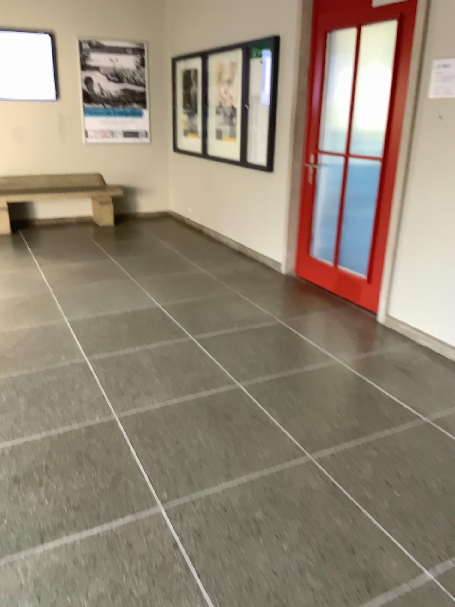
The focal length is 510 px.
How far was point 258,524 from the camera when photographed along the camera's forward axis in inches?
73.8

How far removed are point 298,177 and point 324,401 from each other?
2305 mm

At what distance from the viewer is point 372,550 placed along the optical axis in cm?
177

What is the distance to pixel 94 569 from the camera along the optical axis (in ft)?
5.53

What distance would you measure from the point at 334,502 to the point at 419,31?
276cm

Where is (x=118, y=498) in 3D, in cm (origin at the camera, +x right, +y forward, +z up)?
(-43, 199, -77)

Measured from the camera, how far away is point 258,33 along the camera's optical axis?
458 centimetres

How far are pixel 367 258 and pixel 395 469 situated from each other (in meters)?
1.94

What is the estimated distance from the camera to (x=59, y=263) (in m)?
4.94

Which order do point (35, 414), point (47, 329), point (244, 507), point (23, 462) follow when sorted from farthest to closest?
1. point (47, 329)
2. point (35, 414)
3. point (23, 462)
4. point (244, 507)

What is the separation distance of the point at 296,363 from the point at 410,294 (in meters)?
0.95

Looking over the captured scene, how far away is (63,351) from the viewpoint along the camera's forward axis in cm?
319

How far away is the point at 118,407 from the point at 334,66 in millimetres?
2962

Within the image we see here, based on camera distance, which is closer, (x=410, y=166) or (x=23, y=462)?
(x=23, y=462)

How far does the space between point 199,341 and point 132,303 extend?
0.86 m

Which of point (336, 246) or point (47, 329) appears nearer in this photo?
point (47, 329)

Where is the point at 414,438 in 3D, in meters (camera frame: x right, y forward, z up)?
(0.87, 2.38, -0.64)

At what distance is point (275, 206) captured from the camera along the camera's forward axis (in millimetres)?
4719

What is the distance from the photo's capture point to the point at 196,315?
377 cm

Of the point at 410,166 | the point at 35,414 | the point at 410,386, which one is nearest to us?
the point at 35,414

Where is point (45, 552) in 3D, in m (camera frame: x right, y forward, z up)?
(-0.63, 1.75, -0.86)

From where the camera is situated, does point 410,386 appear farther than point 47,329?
No

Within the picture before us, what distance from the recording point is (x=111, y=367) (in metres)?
2.99
